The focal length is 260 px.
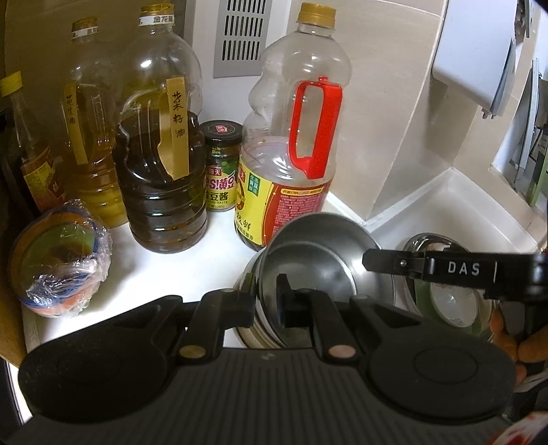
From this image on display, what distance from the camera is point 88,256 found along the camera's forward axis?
0.655ft

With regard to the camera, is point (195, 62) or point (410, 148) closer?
point (195, 62)

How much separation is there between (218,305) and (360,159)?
26.7 cm

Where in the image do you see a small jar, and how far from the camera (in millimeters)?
(220, 167), 326 millimeters

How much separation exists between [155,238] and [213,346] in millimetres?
258

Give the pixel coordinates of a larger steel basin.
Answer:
(435,240)

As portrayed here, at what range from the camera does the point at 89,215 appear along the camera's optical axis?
9.51 inches

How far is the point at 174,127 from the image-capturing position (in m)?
0.206

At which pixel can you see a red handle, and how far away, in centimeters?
(327, 131), 21.4 centimeters

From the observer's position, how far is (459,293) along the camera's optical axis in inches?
12.04

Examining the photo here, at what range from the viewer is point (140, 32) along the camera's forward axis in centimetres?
16.4

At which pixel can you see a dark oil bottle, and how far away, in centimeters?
(161,171), 24.0 centimeters

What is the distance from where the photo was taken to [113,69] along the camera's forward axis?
200mm

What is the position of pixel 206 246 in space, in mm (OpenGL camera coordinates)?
(-82, -39, -330)

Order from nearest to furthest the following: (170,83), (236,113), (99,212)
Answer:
(170,83) < (99,212) < (236,113)

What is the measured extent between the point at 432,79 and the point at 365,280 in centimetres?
21.4

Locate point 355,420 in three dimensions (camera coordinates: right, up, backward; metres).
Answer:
(0.017, -0.040, -0.037)

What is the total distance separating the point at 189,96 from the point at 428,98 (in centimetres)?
24.7

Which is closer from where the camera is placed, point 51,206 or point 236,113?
point 51,206

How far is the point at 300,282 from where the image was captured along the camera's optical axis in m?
0.196

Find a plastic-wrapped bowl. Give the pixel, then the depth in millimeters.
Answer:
(58, 264), 189 millimeters

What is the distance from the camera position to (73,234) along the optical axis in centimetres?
22.0
